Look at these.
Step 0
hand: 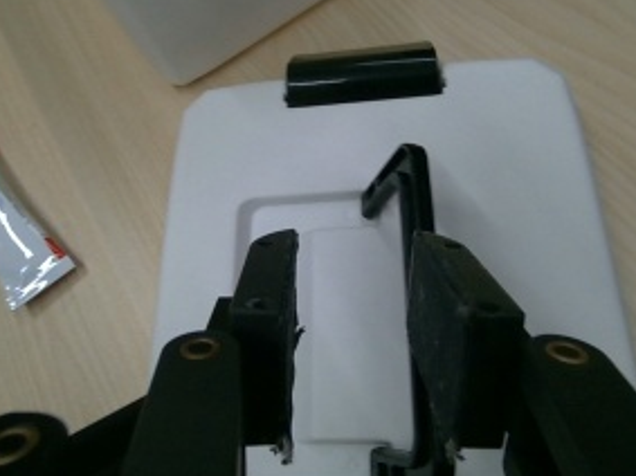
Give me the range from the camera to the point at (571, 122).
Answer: 20.0 centimeters
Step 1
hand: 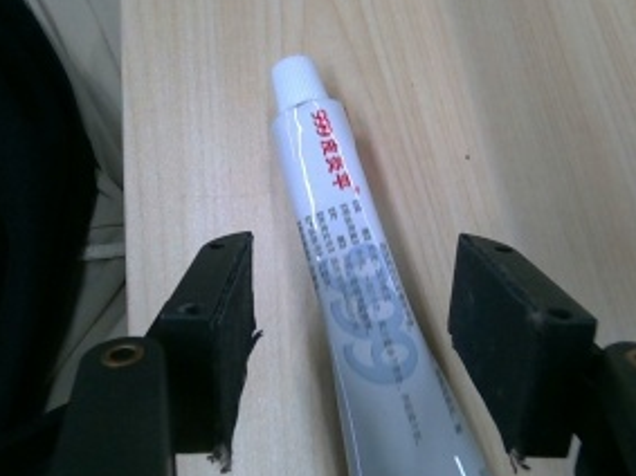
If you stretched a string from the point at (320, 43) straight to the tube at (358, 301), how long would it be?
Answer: 8.7 centimeters
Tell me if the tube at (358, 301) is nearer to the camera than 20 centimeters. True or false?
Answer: True
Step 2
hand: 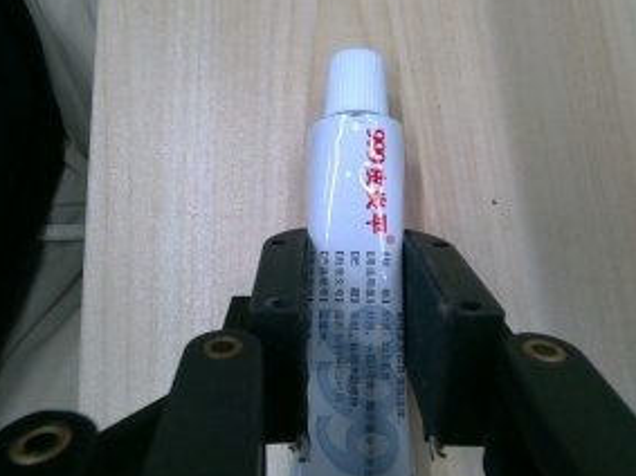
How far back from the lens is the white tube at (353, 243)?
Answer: 8.3 centimeters
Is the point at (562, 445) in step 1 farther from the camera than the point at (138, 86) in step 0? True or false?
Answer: False
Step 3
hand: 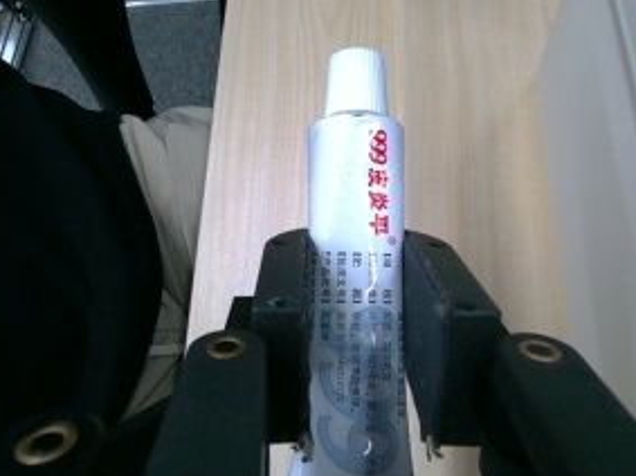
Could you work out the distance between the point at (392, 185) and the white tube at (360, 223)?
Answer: 1.1 centimeters
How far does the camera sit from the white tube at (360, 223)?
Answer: 9.4 centimeters
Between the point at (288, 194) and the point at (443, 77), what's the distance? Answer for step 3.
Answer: 10.9 centimeters
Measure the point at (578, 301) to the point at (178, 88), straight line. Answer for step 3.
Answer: 105.1 centimeters
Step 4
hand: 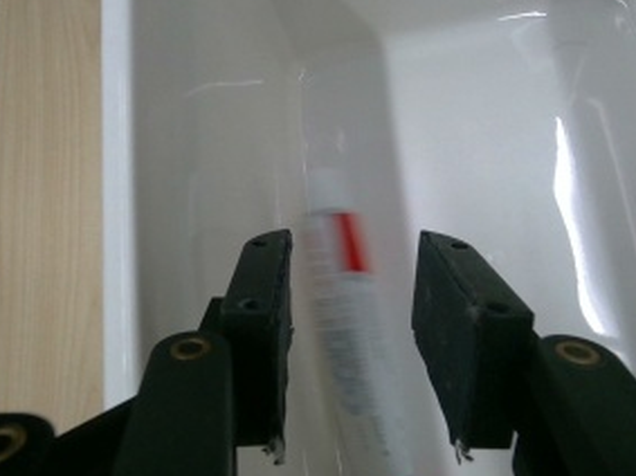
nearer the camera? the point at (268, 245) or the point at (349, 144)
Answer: The point at (268, 245)
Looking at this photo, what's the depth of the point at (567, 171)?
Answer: 20.1 centimeters
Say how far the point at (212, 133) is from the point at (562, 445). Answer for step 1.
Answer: 12.1 centimeters
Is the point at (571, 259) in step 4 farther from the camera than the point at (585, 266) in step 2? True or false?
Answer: True
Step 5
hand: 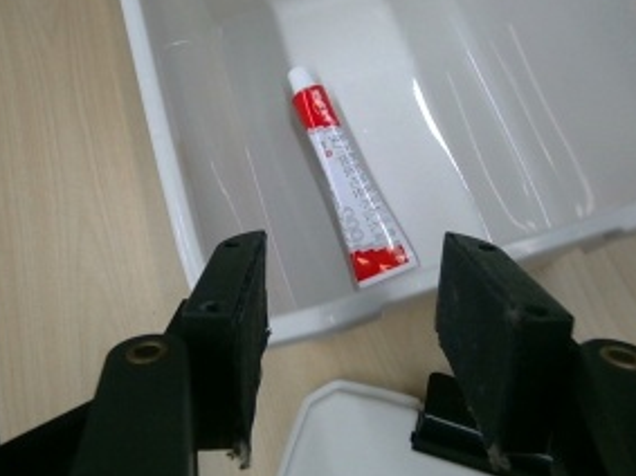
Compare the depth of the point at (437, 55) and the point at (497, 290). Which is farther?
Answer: The point at (437, 55)
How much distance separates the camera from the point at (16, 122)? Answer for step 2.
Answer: 20.1 centimeters
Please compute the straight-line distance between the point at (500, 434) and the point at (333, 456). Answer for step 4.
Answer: 13.8 centimeters
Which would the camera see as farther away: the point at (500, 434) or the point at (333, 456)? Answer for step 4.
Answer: The point at (333, 456)
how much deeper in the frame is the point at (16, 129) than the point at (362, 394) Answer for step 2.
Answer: 12.3 centimeters
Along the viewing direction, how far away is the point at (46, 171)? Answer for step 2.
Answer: 21.9 centimeters
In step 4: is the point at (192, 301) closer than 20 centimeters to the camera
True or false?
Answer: True
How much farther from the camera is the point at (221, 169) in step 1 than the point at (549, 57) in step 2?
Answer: 2.0 centimeters
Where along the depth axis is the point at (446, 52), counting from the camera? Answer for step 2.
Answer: 12.8 centimeters
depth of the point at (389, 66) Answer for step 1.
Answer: 14.7 centimeters
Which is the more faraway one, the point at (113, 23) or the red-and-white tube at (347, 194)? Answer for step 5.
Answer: The point at (113, 23)
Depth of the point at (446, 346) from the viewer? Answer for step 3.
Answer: 7.1 centimeters
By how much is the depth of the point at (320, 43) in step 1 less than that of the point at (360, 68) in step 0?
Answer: 6.0 centimeters
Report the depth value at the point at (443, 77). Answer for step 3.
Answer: 27.2 centimeters
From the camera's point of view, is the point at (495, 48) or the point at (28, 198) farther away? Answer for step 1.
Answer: The point at (28, 198)
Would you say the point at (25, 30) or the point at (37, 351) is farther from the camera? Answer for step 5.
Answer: The point at (25, 30)
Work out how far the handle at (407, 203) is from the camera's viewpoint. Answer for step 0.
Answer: 15.4 centimeters
